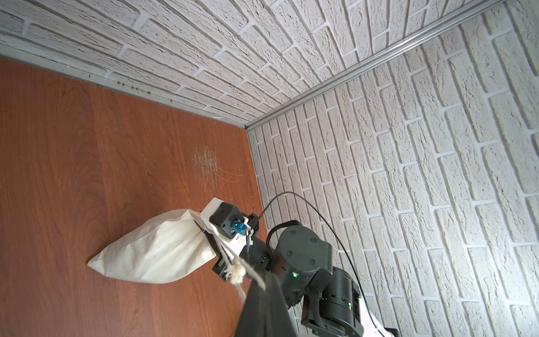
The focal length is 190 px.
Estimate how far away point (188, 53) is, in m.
0.486
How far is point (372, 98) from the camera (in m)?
0.685
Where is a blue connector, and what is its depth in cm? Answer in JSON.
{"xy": [238, 226], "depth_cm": 24.8}
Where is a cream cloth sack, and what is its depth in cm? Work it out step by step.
Location: (160, 252)
Edge pixels: (137, 227), (165, 282)
Size in the image = √((165 − 137)² + (282 − 227)²) = 62 px
Real size ≈ 10.6 cm
Depth = focal length × real size ÷ size in the image = 190 × 10.6 ÷ 62 = 32.5 cm
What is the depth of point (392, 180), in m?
0.651
